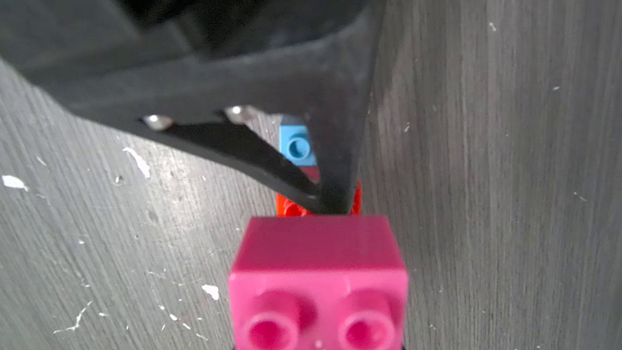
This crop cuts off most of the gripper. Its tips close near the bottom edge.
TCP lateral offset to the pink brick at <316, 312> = Left 0.3 cm.
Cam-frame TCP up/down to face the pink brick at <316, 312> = Up.
